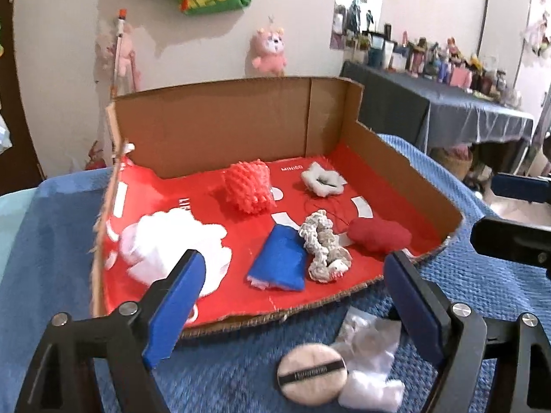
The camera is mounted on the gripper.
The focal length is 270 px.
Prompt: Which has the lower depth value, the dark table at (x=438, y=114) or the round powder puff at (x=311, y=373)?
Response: the round powder puff

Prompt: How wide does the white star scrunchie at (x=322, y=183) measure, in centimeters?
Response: about 6.4 centimeters

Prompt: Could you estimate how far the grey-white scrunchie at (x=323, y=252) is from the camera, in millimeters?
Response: about 253 millimeters

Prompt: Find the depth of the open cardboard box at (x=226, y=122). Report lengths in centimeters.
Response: about 35.9 centimeters

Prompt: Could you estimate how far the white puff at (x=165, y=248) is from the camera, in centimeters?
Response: about 18.3 centimeters

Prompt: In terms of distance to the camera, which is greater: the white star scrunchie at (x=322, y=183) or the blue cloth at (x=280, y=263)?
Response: the white star scrunchie

